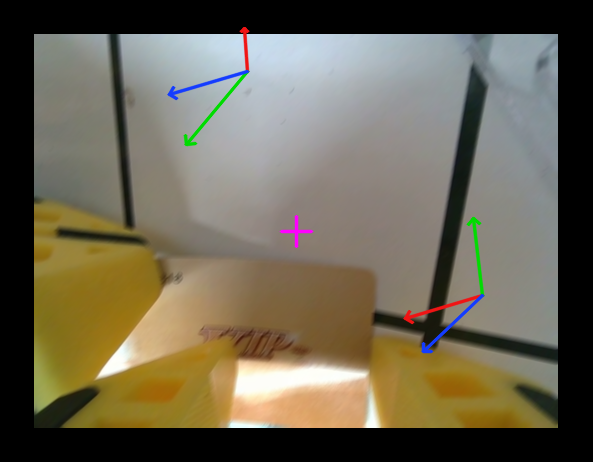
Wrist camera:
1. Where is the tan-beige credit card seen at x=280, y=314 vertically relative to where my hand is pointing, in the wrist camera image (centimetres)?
0.8 cm up
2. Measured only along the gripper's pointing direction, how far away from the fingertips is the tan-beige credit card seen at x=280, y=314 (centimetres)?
around 0.8 cm
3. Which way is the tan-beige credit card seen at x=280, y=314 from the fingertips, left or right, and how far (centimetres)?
0.7 cm to the left
